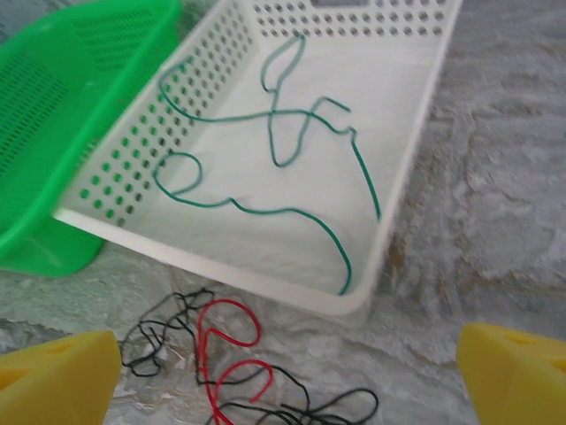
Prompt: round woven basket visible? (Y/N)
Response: N

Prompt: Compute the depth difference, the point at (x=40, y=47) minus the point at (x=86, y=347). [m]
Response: 0.390

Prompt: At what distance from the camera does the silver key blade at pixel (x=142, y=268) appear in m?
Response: no silver key blade in this image

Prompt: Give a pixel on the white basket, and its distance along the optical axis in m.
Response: (x=141, y=158), 0.330 m

